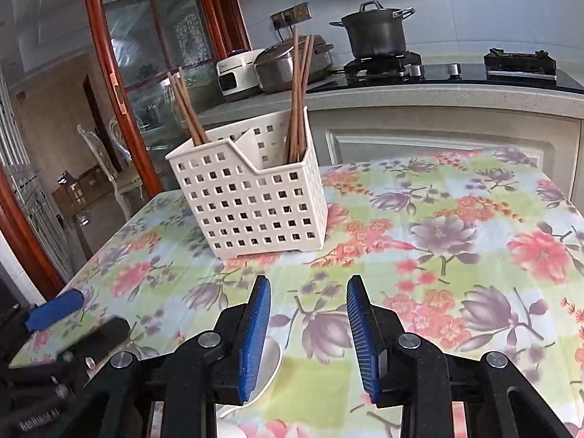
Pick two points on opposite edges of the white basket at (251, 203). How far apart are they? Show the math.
Actual size ≈ 16.2 cm
Opposite edges: (234, 123), (261, 252)
Size in pixels = √((261 - 234)² + (252 - 123)²) = 132 px
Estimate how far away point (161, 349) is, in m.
0.249
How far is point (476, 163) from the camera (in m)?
0.426
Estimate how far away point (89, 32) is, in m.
3.025
